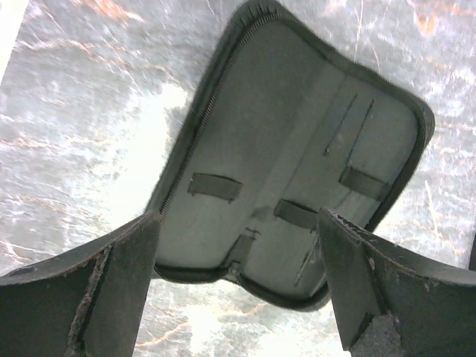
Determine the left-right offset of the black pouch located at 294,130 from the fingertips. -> Best guess: 0.044 meters right.
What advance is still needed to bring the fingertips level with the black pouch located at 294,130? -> 0.100 meters or so.
